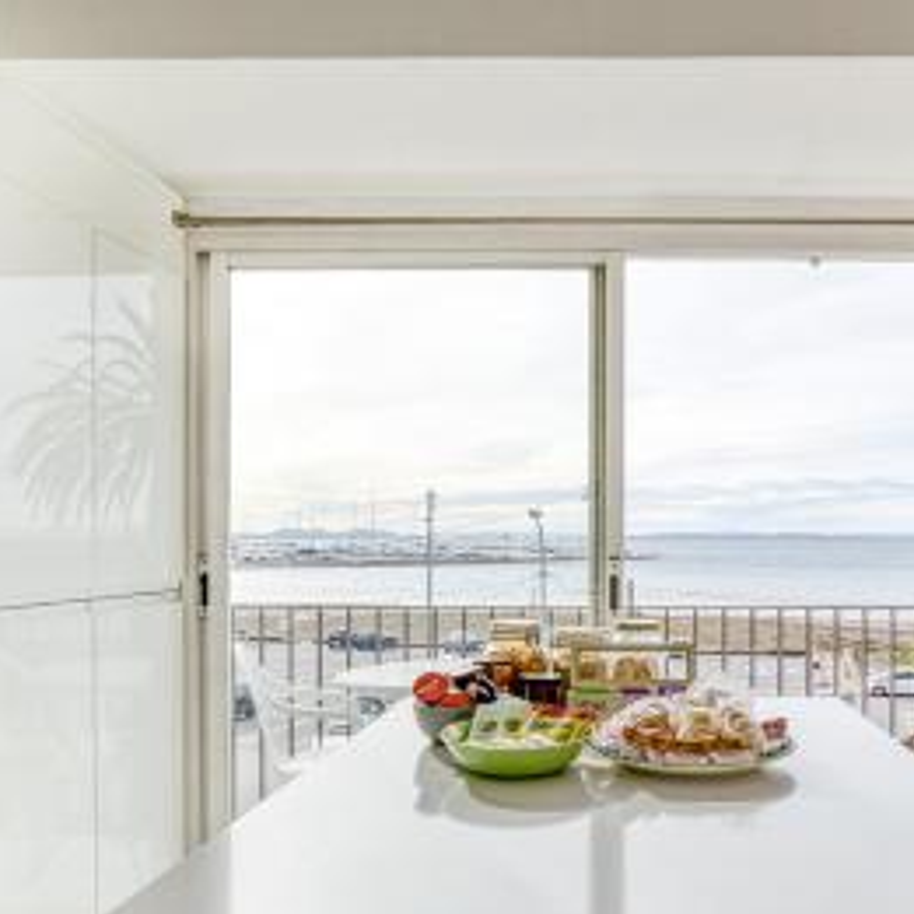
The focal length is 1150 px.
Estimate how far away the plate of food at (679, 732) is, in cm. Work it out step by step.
Opposite edges: (592, 738), (792, 738)
Physical span ≈ 26.8 cm
Span in pixels = 792 - 592 = 200 px
Depth = focal length × physical span / span in pixels = 1150 × 26.8 / 200 = 154.1 cm
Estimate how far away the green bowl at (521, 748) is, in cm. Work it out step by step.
Opposite edges: (441, 741), (583, 746)
Physical span ≈ 18.6 cm
Span in pixels = √((583 - 441)² + (746 - 741)²) = 142 px
Depth = focal length × physical span / span in pixels = 1150 × 18.6 / 142 = 150.6 cm
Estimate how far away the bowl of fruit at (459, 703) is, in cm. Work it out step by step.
Opposite edges: (418, 725), (490, 676)
Physical span ≈ 13.6 cm
Span in pixels = √((490 - 418)² + (725 - 676)²) = 87 px
Depth = focal length × physical span / span in pixels = 1150 × 13.6 / 87 = 179.8 cm
